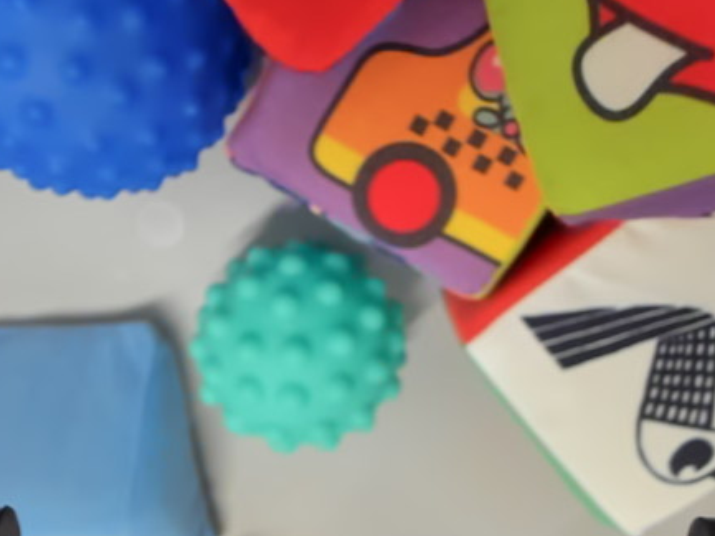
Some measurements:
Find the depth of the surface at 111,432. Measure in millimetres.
275 millimeters.
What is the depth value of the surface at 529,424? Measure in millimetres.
It's 225 millimeters away.
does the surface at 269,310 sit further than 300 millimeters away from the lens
Nope.
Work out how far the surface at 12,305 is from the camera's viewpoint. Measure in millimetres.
Around 302 millimeters.
